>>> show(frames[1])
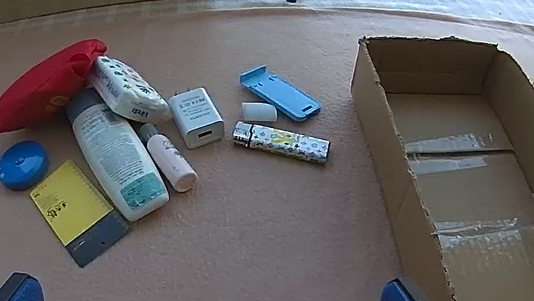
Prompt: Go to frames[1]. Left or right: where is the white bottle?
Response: Left.

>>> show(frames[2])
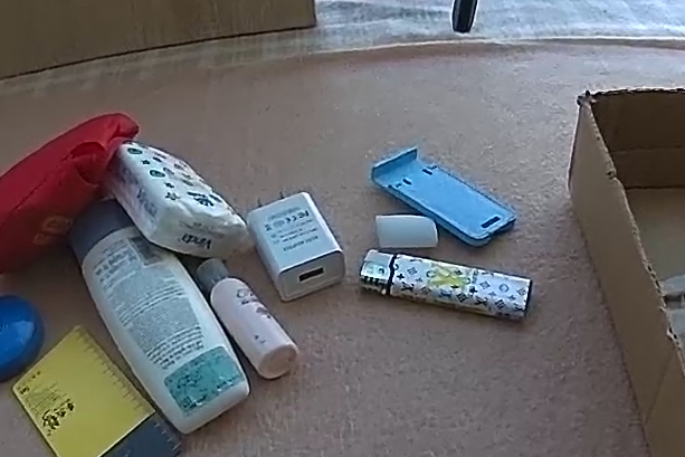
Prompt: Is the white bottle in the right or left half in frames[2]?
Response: Left.

